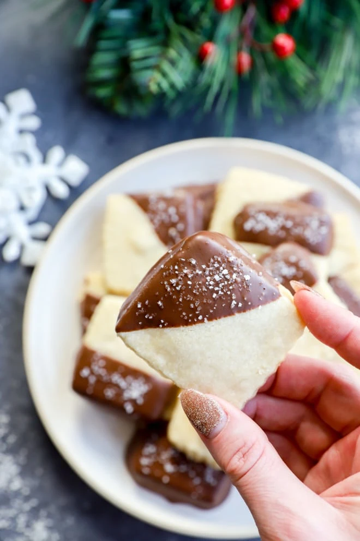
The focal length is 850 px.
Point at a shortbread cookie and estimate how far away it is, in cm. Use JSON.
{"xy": [211, 318], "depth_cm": 26.9}
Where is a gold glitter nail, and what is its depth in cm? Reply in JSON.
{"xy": [203, 412], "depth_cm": 26.5}
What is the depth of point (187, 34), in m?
0.381
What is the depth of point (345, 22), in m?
0.385
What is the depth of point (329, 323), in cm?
28.8
